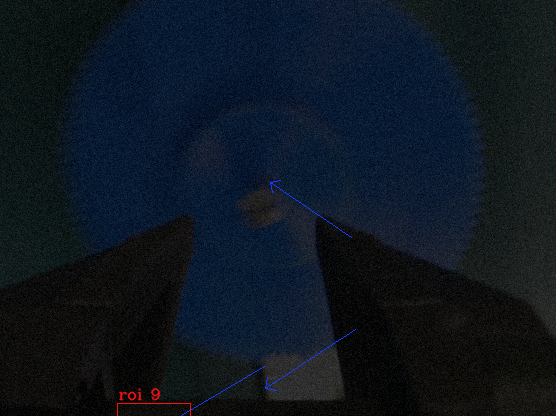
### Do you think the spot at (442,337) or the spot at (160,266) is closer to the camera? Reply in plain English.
The spot at (442,337) is nearer the lens.

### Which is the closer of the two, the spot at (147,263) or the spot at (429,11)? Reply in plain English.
Closer: the spot at (147,263)

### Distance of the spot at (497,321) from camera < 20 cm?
Yes.

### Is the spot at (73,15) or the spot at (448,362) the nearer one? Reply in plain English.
That would be the spot at (448,362).

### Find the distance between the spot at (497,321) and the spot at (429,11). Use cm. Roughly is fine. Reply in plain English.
The distance is about 16 cm.

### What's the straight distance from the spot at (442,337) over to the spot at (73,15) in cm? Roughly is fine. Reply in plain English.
My estimate is 21 cm.

